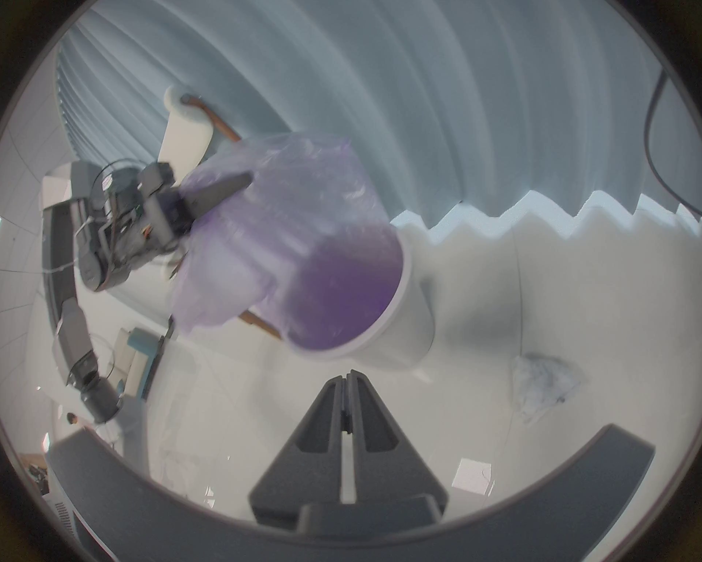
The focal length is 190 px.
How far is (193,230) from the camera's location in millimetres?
159

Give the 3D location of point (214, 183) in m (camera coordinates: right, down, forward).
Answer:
(-0.136, -0.097, 0.151)

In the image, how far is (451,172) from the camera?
401 mm

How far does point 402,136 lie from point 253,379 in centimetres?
85.0

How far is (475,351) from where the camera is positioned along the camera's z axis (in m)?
0.301

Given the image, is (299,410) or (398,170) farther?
(299,410)

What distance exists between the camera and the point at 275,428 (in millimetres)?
439

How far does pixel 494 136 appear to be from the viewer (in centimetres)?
23.6

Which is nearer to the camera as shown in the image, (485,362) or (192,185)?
(192,185)

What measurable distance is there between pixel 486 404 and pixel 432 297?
0.247 metres

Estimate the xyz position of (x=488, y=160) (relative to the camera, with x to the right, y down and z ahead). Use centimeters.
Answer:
(26.5, -23.2, 27.8)

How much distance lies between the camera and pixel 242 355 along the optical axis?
0.734m

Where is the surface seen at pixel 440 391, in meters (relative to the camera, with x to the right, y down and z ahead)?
(0.164, 0.202, 0.299)

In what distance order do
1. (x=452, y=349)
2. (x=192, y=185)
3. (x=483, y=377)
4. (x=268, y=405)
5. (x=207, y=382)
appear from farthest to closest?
(x=207, y=382)
(x=268, y=405)
(x=452, y=349)
(x=483, y=377)
(x=192, y=185)

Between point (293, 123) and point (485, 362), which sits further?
point (293, 123)

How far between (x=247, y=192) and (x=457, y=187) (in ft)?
1.619

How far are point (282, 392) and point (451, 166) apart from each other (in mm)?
772

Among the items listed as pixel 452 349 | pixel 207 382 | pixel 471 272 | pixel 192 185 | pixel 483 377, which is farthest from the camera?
pixel 207 382

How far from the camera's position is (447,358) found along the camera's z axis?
1.067ft

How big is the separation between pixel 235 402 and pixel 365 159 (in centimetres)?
95.2

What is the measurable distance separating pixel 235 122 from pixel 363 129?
1.196 ft

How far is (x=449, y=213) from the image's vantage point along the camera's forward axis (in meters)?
0.499

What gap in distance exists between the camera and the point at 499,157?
0.266m
